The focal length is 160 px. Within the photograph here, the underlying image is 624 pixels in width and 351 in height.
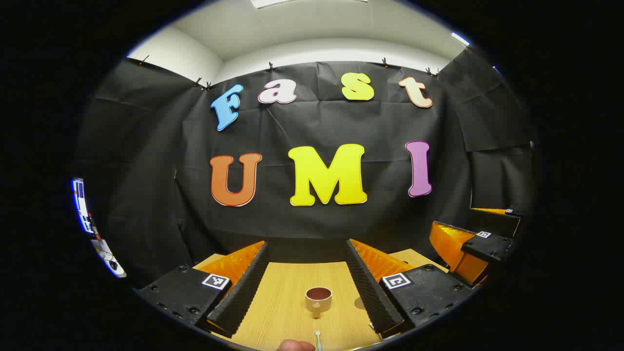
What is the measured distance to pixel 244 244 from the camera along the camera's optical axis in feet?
2.08

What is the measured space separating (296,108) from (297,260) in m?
0.85

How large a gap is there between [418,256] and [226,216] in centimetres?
96.6

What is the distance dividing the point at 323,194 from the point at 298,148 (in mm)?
260

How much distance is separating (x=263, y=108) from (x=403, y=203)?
0.91 m

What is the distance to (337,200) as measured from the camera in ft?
2.18

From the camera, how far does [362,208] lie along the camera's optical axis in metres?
0.66

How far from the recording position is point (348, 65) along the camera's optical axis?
0.73 meters

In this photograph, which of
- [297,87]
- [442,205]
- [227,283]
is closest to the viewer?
[227,283]

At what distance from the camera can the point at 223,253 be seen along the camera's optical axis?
643 mm

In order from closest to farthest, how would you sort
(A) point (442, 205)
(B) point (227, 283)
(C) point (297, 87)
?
(B) point (227, 283) → (A) point (442, 205) → (C) point (297, 87)

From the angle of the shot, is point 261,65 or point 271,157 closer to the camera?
point 271,157

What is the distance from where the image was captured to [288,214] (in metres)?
0.66

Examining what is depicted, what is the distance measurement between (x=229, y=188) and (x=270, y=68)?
0.94 metres

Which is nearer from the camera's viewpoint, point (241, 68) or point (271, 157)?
point (271, 157)

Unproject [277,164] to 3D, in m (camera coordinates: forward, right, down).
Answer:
(0.696, -0.151, -0.077)

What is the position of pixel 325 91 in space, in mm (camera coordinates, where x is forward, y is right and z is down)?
(732, 84, -542)

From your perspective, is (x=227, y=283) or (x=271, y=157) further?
(x=271, y=157)

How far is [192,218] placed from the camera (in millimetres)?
627

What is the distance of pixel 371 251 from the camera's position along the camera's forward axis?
11.4 cm

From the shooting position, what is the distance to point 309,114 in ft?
2.37

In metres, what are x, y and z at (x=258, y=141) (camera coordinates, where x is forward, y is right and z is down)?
(0.729, -0.263, -0.211)

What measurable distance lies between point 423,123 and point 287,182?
0.78 m
